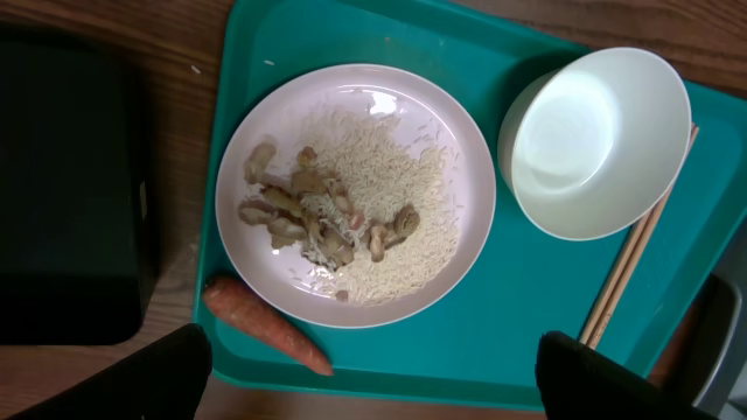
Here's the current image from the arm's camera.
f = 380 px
Which half of the photo, left or right, would you crop off to keep the chopsticks seen at <636, 257>?
left
Would the horizontal pixel coordinate of the centre be larger than that of the black tray seen at <58, 186>?
yes
If the chopsticks seen at <636, 257> were pushed directly away from the carrot seen at <263, 338>, would it move to the right or left in the image?
right
